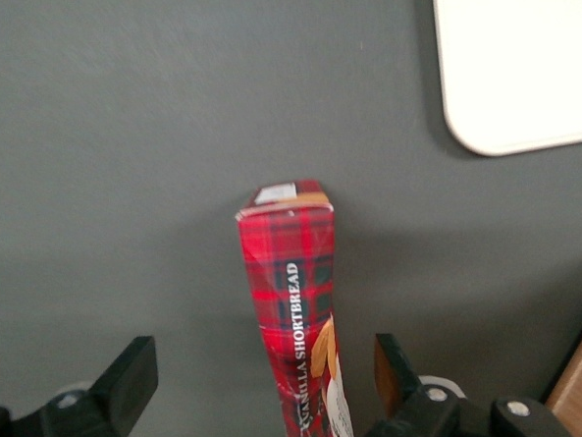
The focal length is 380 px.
So how far away from us is the spot at (444, 349) in this picture? -> ~11.0 inches.
i need the depth for the box at pixel (292, 271) -> ~6.0 inches.
Please verify whether the lens is less than 1 inch from the spot at (113, 433). -> Nope.
